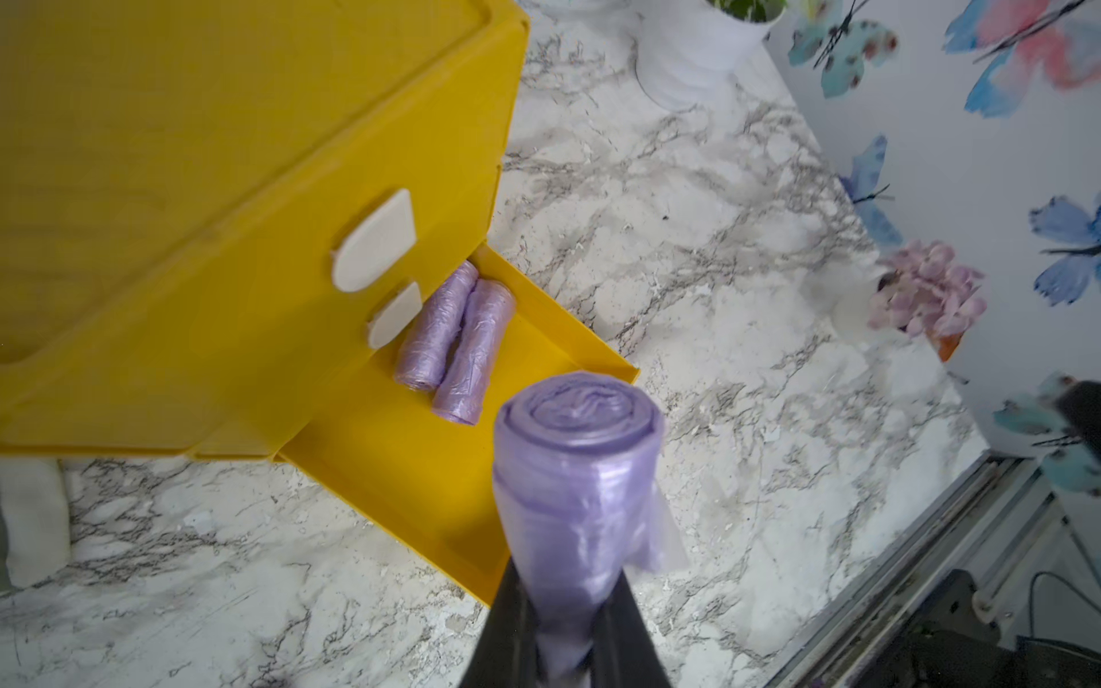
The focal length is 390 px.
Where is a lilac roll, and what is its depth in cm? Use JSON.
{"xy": [491, 304], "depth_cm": 30.2}
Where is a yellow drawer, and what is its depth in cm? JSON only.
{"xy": [403, 464], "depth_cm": 29.0}
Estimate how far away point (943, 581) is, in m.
0.398
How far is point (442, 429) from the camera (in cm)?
30.4
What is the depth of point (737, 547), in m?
0.352
